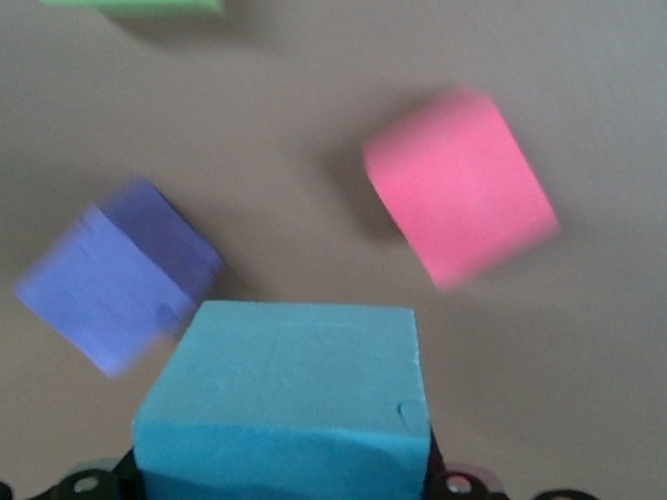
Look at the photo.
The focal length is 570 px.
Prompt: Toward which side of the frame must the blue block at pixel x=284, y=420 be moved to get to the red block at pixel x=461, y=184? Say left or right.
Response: right

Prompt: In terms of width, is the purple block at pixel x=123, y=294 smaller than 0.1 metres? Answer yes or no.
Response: yes

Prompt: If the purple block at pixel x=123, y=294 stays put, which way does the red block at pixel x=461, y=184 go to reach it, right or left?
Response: left

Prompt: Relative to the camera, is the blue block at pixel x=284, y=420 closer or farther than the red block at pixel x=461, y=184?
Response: closer

